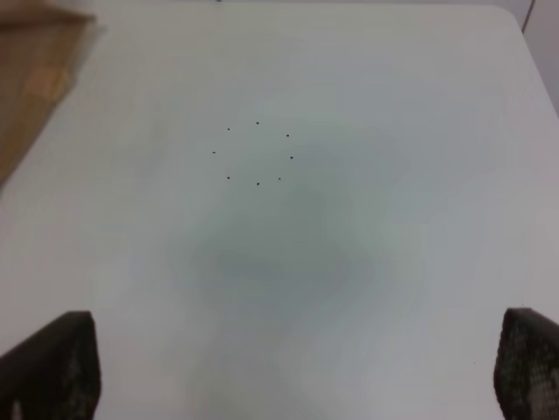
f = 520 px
Find the depth of the spot at column 487, row 140. Measure in millimeters. Leave out the unit.
Answer:
526
The spot at column 30, row 111 farther than the spot at column 514, row 286 by, in millimeters? Leave out the unit.
Answer:
131
Is it the spot at column 550, row 76 or the spot at column 234, row 199 that's closer to the camera?
Answer:
spot at column 234, row 199
Is it the spot at column 509, row 202 or the spot at column 46, row 403 that's closer to the camera?
Answer:
spot at column 46, row 403
